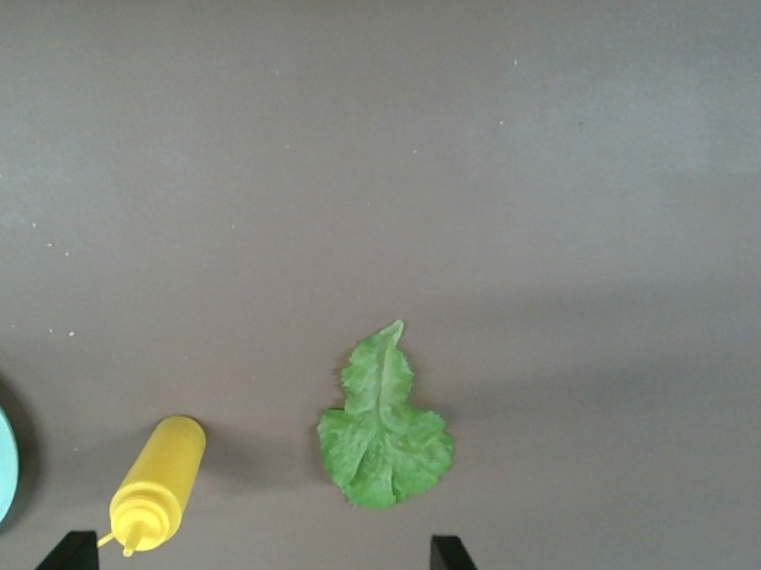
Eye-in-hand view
- From the camera's view, if a tape measure were pulled out from the gripper to reach the yellow squeeze bottle @ (146, 507), which way would it extend, right or left?
- left
- Suppose a robot must pull the yellow squeeze bottle @ (146, 507), not push it, so it lines up with the image centre. Which side of the yellow squeeze bottle @ (146, 507) should the gripper hold, right or left?
- right
- Which side of the gripper, left or right, faces toward the leaf in the camera image?
- right
